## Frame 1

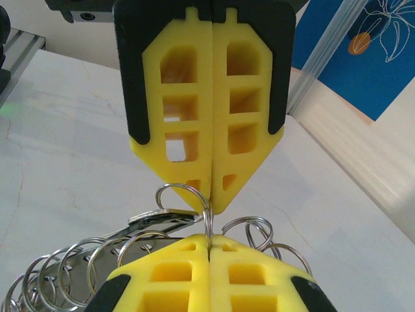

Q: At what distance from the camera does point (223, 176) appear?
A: Roughly 8.8 centimetres.
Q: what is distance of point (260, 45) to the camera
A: Roughly 7.9 centimetres.
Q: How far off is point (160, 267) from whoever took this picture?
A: Roughly 7.1 centimetres.
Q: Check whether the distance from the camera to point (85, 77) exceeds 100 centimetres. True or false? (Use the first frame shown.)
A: False.
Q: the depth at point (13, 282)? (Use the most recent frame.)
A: Roughly 19.7 centimetres.
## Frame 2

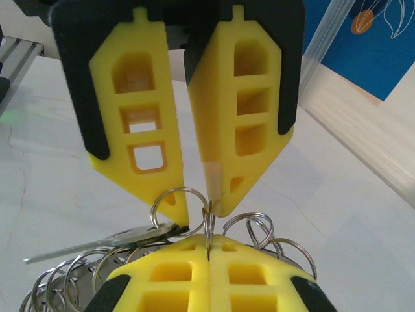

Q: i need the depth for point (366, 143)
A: Roughly 62.8 centimetres.
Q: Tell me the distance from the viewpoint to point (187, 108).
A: Roughly 53.9 centimetres.
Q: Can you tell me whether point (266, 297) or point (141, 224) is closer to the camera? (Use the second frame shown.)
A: Point (266, 297).
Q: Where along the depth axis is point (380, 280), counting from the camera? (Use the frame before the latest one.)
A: Roughly 36.8 centimetres.
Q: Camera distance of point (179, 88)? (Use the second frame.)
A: Roughly 61.7 centimetres.
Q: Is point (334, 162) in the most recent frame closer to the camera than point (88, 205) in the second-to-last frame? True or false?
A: False.
